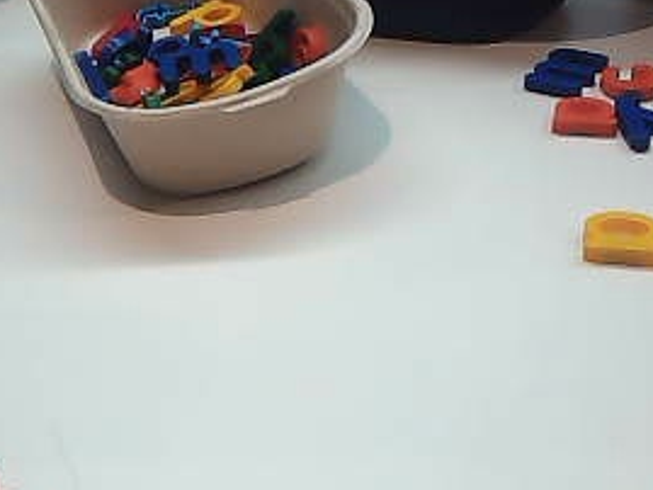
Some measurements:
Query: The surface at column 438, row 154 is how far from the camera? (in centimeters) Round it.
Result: 43
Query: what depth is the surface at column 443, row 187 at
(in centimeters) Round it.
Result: 41
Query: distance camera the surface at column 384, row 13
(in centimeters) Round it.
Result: 51
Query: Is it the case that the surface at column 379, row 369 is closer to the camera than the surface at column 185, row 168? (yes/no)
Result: Yes
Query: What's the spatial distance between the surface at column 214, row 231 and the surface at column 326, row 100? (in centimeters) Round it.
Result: 6
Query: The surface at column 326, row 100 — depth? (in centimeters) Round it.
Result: 40
